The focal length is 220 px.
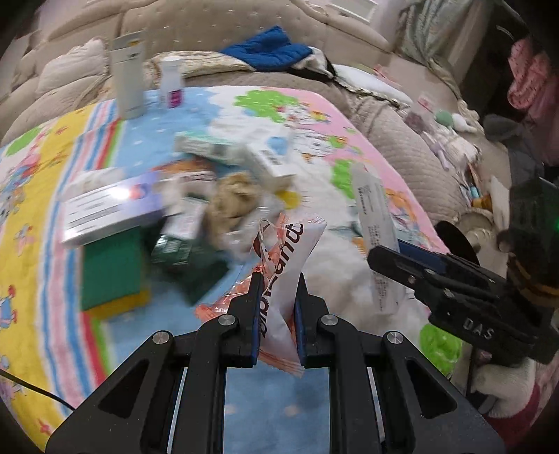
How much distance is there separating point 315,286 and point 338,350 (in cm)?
13.5

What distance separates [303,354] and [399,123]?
4.225 ft

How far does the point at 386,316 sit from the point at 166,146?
0.341 meters

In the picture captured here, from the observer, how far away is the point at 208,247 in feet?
0.622

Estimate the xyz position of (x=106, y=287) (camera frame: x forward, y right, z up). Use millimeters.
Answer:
(118, -127, -44)

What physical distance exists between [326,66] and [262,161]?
1304 millimetres

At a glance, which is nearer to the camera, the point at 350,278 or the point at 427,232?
the point at 350,278

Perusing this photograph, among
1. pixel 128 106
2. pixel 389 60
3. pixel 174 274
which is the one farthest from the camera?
pixel 389 60

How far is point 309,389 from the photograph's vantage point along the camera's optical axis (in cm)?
13.4

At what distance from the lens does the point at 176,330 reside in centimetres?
14.2

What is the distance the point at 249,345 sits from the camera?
6.9 cm

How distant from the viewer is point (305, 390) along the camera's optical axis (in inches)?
5.25

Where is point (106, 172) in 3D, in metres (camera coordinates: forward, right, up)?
(0.167, -0.178, 0.059)

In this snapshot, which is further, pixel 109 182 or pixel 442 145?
pixel 442 145

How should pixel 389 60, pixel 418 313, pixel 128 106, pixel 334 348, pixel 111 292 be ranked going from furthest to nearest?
pixel 389 60 > pixel 128 106 > pixel 418 313 > pixel 111 292 > pixel 334 348

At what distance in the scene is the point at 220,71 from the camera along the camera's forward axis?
2.541 feet

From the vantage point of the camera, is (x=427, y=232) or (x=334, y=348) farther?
(x=427, y=232)

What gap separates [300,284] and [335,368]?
0.167ft

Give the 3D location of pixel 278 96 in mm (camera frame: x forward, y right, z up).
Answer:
(432, 4, 304)

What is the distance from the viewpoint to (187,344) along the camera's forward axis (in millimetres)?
67

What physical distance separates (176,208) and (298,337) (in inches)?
5.68

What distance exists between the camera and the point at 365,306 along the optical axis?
0.189 meters

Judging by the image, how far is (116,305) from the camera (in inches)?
4.79
